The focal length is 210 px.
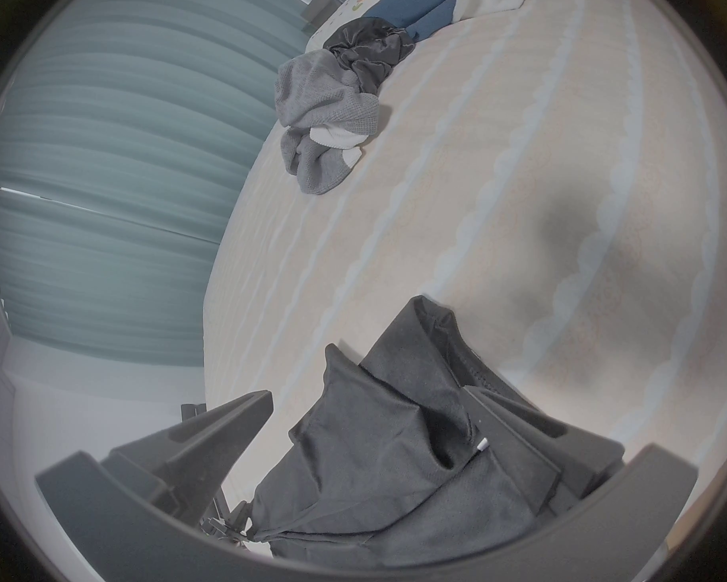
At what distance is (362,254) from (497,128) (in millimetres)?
164

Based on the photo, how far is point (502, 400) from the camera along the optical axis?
0.069 meters

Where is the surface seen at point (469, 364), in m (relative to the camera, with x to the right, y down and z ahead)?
(0.066, 0.046, 0.116)

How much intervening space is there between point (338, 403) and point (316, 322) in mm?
92

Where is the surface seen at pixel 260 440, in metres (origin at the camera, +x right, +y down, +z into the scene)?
(-0.200, 0.292, 0.321)

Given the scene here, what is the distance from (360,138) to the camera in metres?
0.219

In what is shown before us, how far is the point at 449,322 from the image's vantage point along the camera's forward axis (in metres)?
0.128

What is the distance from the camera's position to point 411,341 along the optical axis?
136 millimetres

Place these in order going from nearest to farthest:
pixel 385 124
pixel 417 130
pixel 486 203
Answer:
1. pixel 486 203
2. pixel 417 130
3. pixel 385 124

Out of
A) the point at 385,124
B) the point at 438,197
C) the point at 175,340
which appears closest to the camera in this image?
the point at 438,197

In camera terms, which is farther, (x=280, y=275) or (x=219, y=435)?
(x=280, y=275)

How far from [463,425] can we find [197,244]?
1810mm

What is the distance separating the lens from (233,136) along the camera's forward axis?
969 mm

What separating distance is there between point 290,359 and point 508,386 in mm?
249

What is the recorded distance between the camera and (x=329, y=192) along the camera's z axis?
261 mm

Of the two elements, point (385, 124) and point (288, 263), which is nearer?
point (385, 124)

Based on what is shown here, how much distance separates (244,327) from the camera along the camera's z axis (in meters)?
0.419

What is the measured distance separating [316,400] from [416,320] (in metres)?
0.157

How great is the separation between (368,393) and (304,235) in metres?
0.224

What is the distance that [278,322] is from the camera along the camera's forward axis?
29.9 centimetres

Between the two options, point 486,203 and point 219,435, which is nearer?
point 219,435

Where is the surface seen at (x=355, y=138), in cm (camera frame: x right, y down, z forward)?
(-1.0, -19.1, 22.2)

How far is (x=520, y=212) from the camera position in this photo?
4.26 inches
